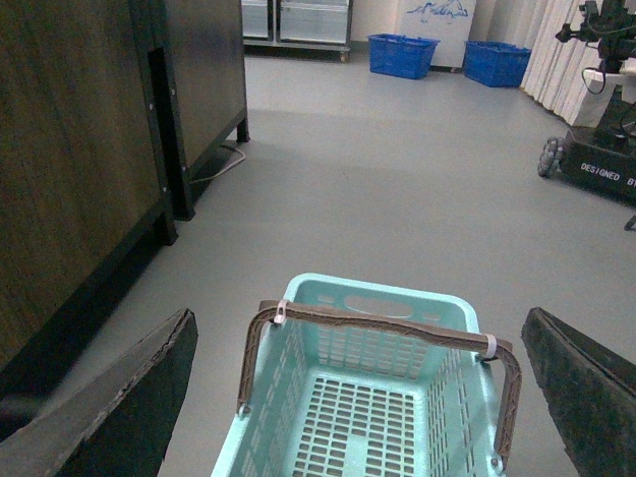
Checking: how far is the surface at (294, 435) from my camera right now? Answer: roughly 24.6 in
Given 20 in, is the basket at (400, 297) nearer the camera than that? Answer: nope
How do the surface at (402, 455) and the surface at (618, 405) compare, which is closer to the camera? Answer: the surface at (618, 405)
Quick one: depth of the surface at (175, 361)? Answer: roughly 3.4 in
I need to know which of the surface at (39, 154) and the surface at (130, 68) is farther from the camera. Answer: the surface at (130, 68)
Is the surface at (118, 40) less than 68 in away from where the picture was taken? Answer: yep
